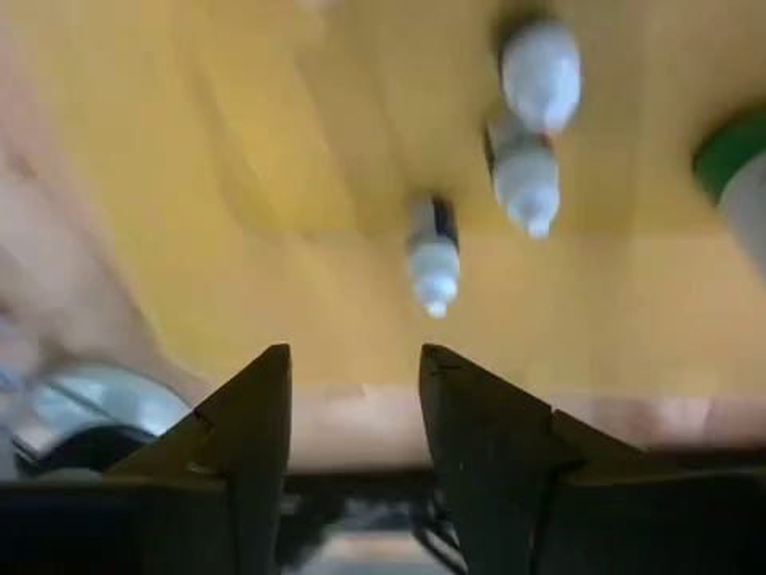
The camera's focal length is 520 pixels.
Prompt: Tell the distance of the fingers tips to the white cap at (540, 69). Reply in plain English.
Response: Distance from the fingertips to the white cap at (540, 69): 8 centimeters.

